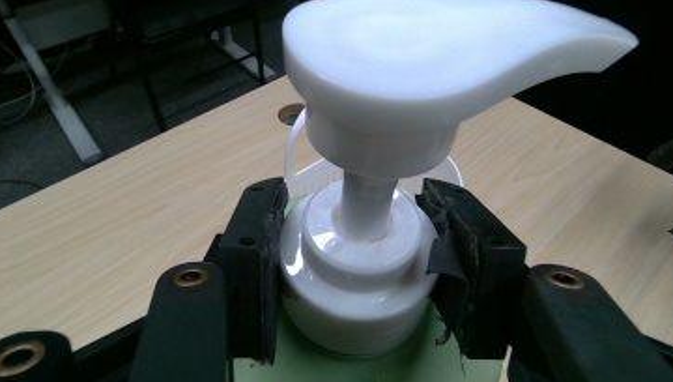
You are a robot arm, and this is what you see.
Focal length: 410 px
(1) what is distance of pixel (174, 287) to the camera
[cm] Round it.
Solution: 7 centimeters.
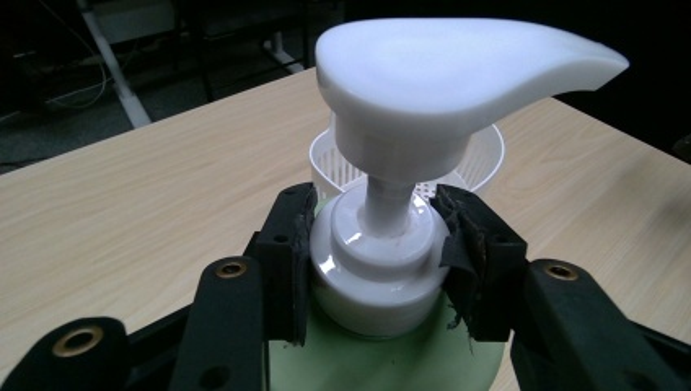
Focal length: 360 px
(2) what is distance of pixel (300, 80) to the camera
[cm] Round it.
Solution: 53 centimeters.
